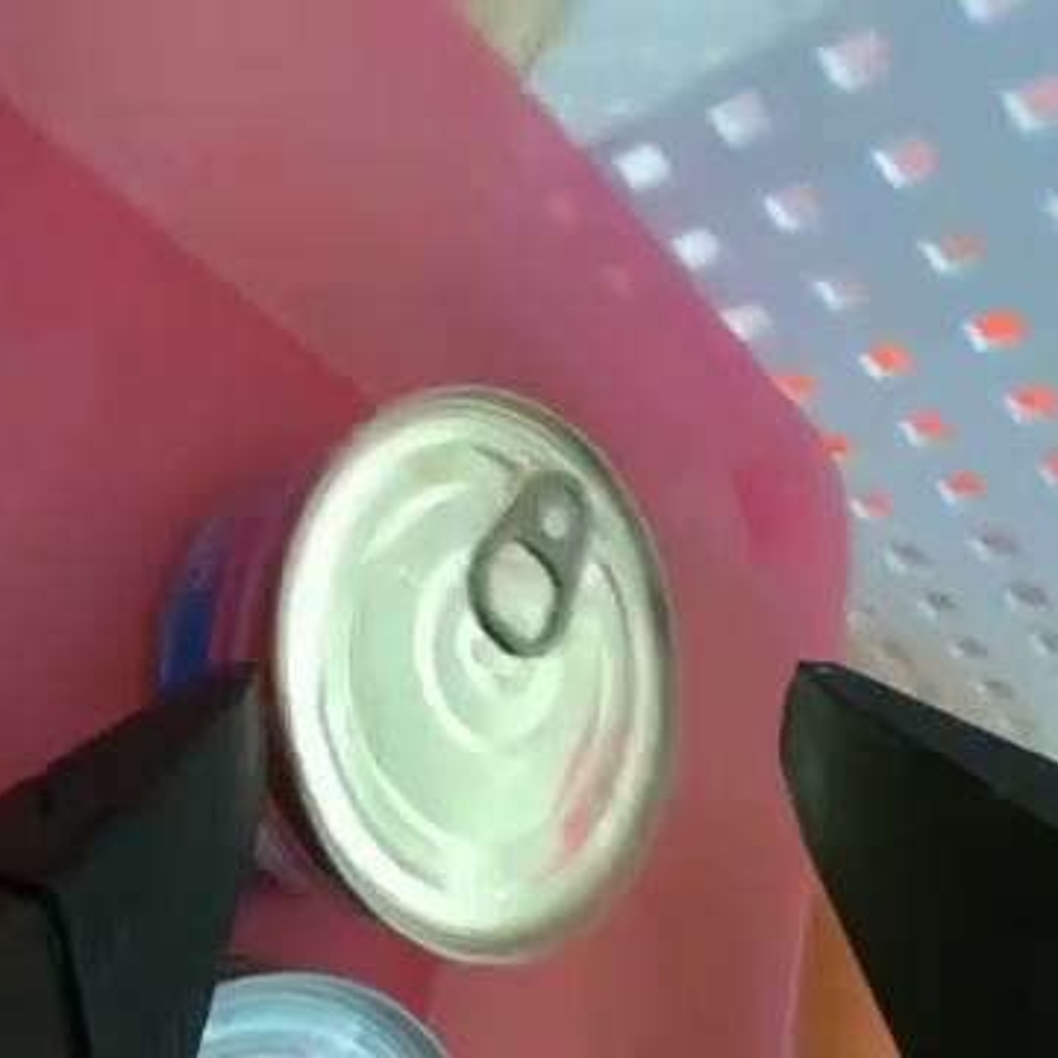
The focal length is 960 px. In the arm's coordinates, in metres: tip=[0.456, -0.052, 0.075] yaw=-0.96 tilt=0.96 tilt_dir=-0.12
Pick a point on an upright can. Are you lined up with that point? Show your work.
Upright can: at (468, 706)
Going straight down, the gripper lands at: (398, 710)
Error right in the image ≈ 0.011 m
Error up in the image ≈ 0.001 m
Image right, in the arm's axes = (cos(yaw), sin(yaw)) = (cos(-0.96), sin(-0.96)) = (0.574, -0.819)
Image up, in the arm's axes = (-sin(yaw), cos(yaw)) = (0.819, 0.574)
Move = error right × image right + error up × image up = 0.011 × (0.574, -0.819) + 0.001 × (0.819, 0.574) = (0.007, -0.008) m
Goal = tip + move = (0.456, -0.052) + (0.007, -0.008) = (0.463, -0.060) m
Length of the move = √(0.007² + (-0.008)²) = 0.011 m
Lined up (within 0.02 m)? 0.011 < 0.02, so yes
